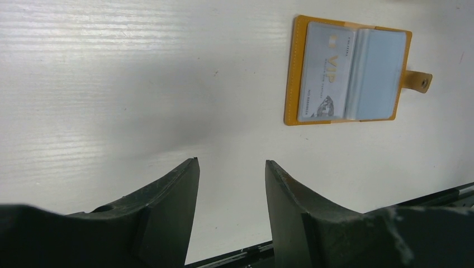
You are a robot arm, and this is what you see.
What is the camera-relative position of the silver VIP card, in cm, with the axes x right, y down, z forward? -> (8.7, -9.5, 23.3)
